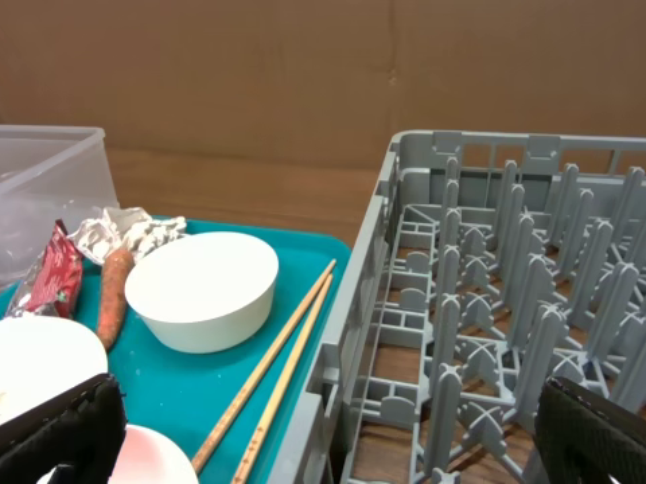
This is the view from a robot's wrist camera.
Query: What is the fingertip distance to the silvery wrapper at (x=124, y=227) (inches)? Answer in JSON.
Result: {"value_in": 16.2}
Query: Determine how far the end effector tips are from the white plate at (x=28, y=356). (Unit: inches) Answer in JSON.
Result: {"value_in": 13.1}
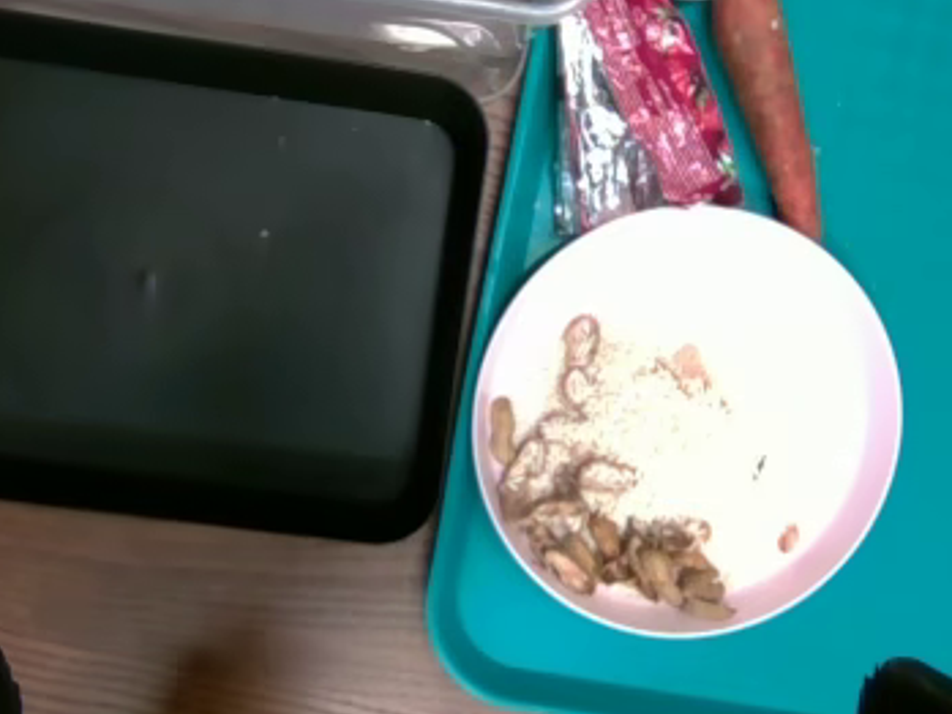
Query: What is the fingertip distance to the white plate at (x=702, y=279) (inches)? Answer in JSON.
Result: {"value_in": 12.6}
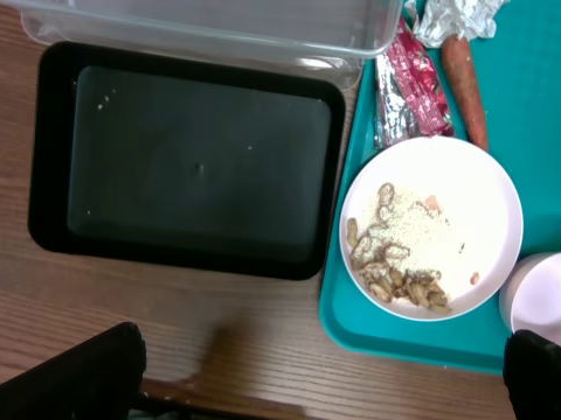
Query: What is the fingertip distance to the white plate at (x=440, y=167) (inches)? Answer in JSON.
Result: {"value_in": 12.6}
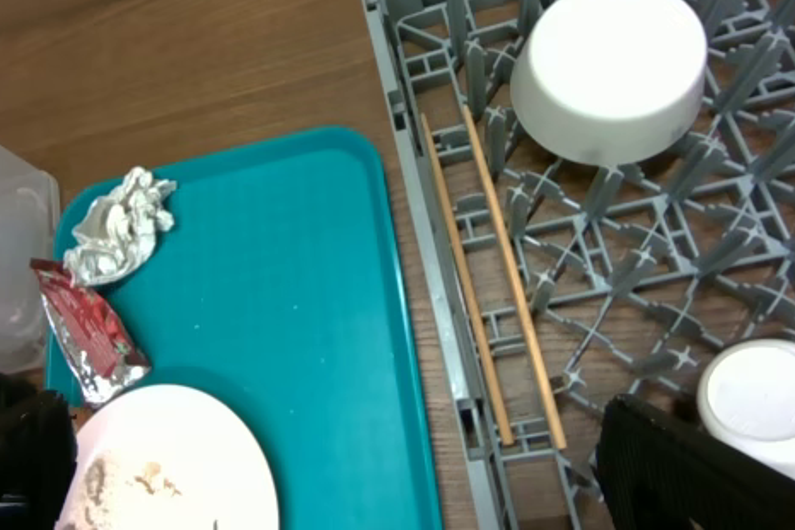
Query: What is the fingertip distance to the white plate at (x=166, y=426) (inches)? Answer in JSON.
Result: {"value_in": 14.4}
